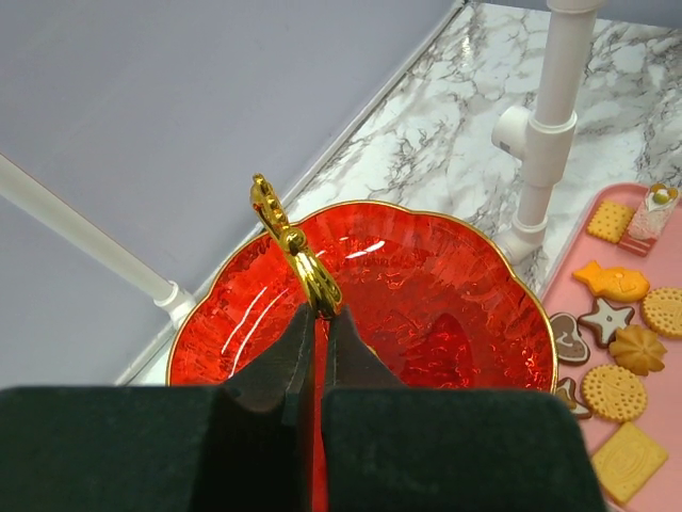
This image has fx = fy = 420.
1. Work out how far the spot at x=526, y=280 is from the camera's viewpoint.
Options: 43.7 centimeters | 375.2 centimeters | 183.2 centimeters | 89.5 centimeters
43.7 centimeters
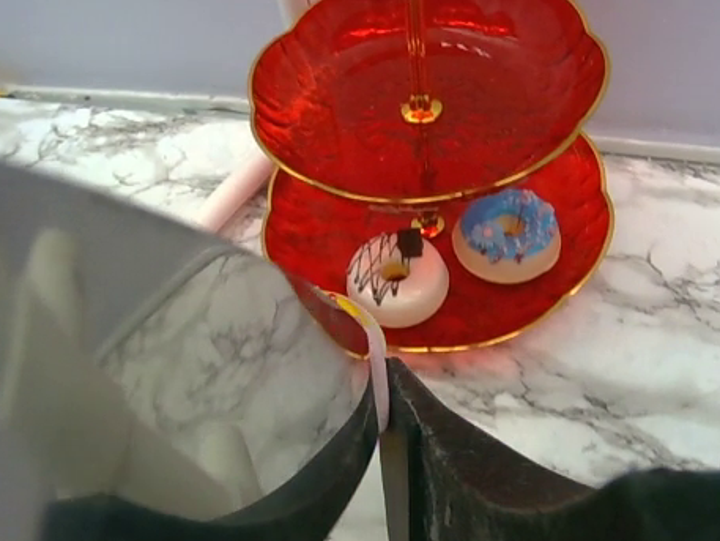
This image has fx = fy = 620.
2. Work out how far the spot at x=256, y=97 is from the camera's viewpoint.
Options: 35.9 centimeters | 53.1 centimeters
35.9 centimeters
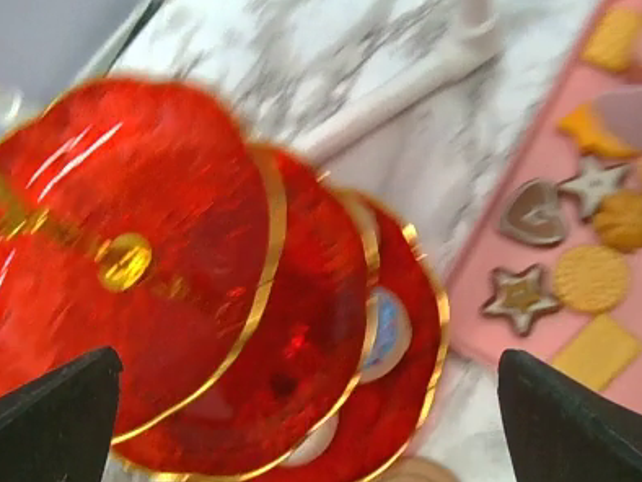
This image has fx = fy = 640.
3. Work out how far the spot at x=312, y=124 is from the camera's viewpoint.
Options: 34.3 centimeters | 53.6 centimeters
53.6 centimeters
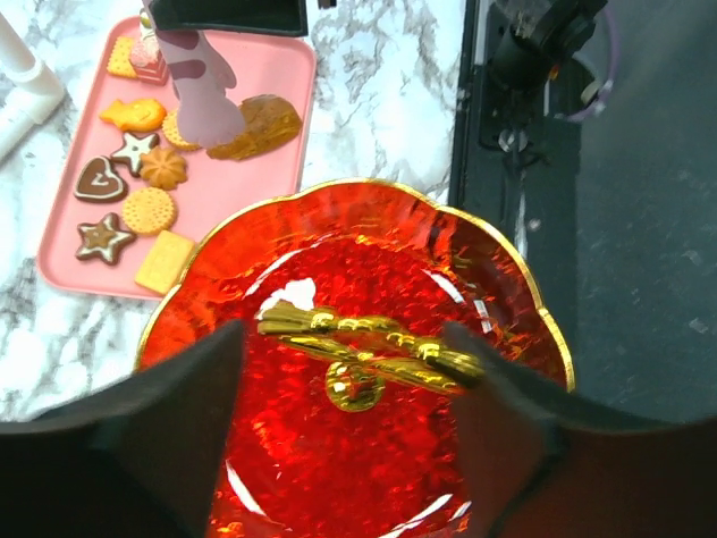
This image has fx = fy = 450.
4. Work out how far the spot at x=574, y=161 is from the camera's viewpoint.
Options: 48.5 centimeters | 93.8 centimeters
48.5 centimeters
